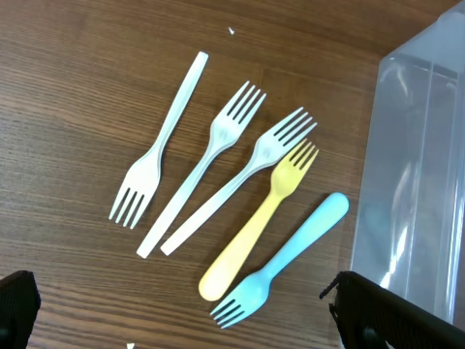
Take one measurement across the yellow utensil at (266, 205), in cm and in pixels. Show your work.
Real size ≈ 16.3 cm
Opposite edges: (205, 298), (309, 142)
Size in the image = sqrt((309 - 205)^2 + (298 - 142)^2) = 187 px
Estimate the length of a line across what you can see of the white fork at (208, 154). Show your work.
Real size ≈ 17.1 cm
Opposite edges: (141, 256), (254, 86)
Size in the image = sqrt((254 - 141)^2 + (256 - 86)^2) = 204 px
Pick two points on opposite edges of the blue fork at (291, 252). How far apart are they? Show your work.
Real size ≈ 15.6 cm
Opposite edges: (219, 325), (346, 198)
Size in the image = sqrt((346 - 219)^2 + (325 - 198)^2) = 180 px
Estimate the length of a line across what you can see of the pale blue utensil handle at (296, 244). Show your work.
Real size ≈ 10.0 cm
Opposite edges: (266, 275), (345, 196)
Size in the image = sqrt((345 - 266)^2 + (275 - 196)^2) = 112 px
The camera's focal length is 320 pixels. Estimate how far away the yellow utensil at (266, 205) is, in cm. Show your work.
Depth = focal length * real size / size in the image = 320 * 16.3 / 187 = 27.9 cm
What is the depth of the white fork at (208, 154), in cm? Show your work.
Depth = focal length * real size / size in the image = 320 * 17.1 / 204 = 26.8 cm
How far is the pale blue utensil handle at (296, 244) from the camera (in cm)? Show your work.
Depth = focal length * real size / size in the image = 320 * 10.0 / 112 = 28.6 cm
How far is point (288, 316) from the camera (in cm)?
26.4
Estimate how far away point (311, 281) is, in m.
0.272
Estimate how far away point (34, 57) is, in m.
0.256
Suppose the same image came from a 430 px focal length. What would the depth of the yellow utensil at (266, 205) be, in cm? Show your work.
Depth = focal length * real size / size in the image = 430 * 16.3 / 187 = 37.5 cm
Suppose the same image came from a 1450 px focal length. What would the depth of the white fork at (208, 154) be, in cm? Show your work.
Depth = focal length * real size / size in the image = 1450 * 17.1 / 204 = 121.5 cm
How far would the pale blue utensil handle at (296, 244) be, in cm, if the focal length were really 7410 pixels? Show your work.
Depth = focal length * real size / size in the image = 7410 * 10.0 / 112 = 661.6 cm
